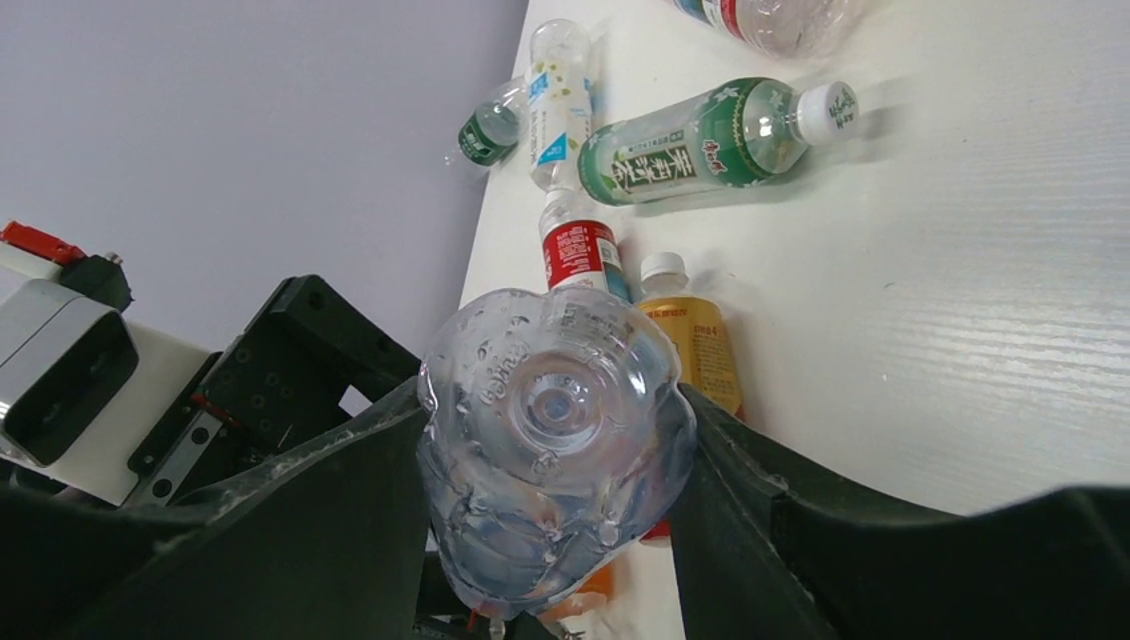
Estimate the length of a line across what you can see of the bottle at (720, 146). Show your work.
True size ≈ 5.8 cm
Endpoints: (702, 94), (735, 186)
Apparent size = √((735 − 702)² + (186 − 94)²) = 98 px
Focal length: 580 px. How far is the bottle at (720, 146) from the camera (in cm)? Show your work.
Depth = focal length × true size / apparent size = 580 × 5.8 / 98 = 34.3 cm
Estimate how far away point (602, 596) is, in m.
0.410
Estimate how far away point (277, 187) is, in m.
0.718
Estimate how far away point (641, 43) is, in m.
0.536
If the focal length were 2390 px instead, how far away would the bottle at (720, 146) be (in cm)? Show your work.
Depth = focal length × true size / apparent size = 2390 × 5.8 / 98 = 141.4 cm
